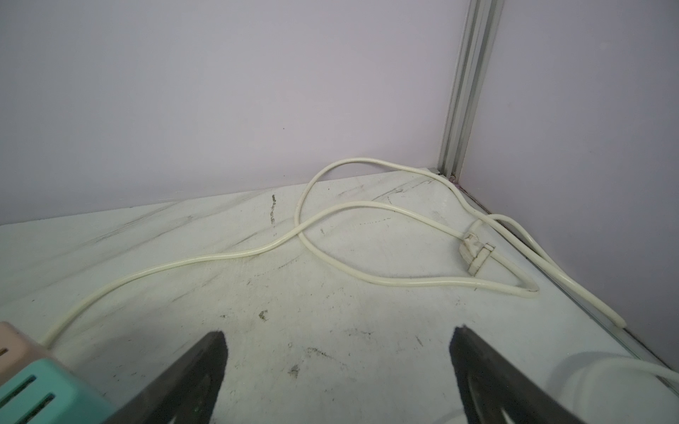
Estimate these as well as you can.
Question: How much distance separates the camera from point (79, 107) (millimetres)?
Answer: 325 mm from the camera.

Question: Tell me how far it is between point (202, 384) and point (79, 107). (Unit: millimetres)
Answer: 428 mm

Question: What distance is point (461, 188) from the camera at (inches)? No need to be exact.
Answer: It's 18 in away.

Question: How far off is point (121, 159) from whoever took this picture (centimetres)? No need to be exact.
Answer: Approximately 37 cm.

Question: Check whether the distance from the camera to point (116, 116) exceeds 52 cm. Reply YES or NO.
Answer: NO

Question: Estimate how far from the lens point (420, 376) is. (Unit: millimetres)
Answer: The depth is 179 mm.

